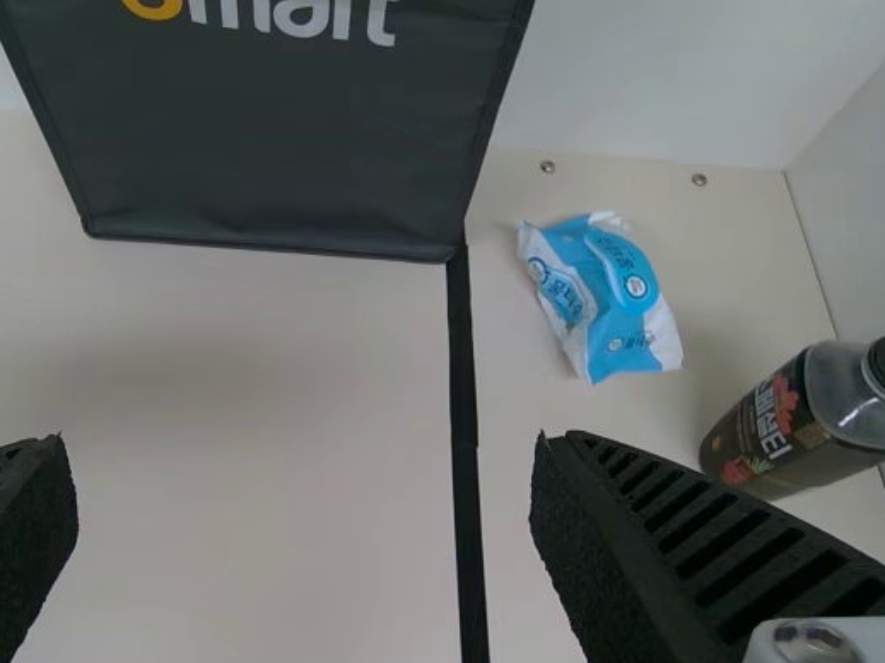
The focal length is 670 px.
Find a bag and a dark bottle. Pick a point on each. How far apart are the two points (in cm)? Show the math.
Bag: pixel (322, 127), depth ≈ 42.8 cm
Dark bottle: pixel (815, 422), depth ≈ 36.9 cm
Difference in the image plane ≈ 33.4 cm
Depth difference = 42.8 - 36.9 = 5.9 cm
Distance = sqrt(difference in the image plane^2 + depth difference^2) = sqrt(33.4^2 + 5.9^2) = 33.9 cm
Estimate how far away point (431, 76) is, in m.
0.394
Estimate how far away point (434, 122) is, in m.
0.423
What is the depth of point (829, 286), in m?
0.550
